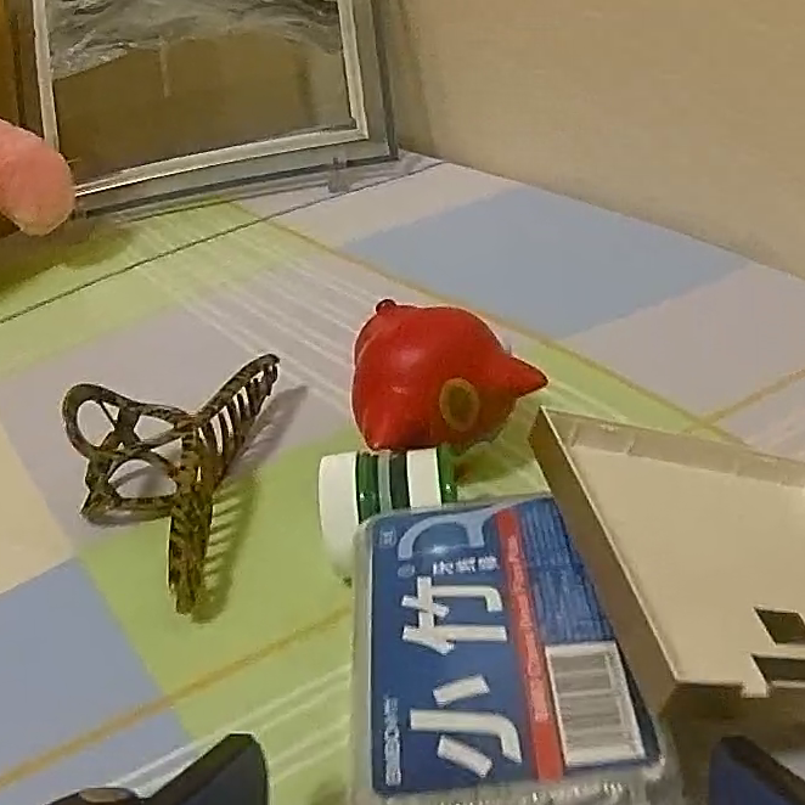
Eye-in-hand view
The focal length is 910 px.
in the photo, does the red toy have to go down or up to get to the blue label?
down
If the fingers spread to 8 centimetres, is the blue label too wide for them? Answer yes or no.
no
